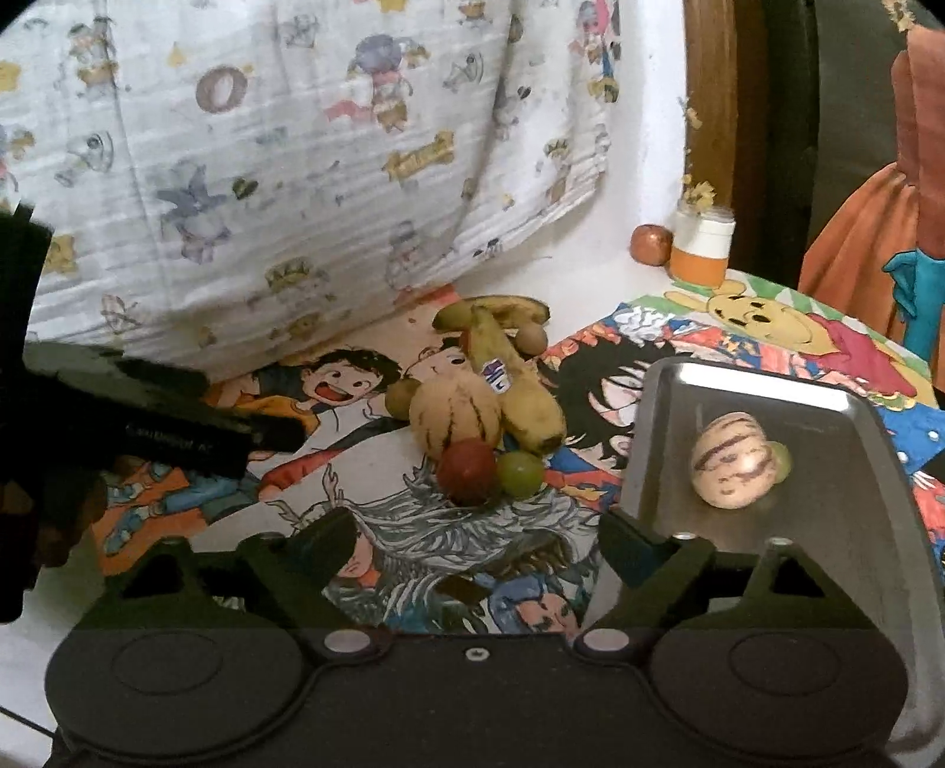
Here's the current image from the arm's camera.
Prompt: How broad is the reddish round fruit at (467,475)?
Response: 1.2 inches

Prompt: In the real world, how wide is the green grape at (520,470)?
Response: 0.9 inches

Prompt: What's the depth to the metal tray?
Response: 7.9 inches

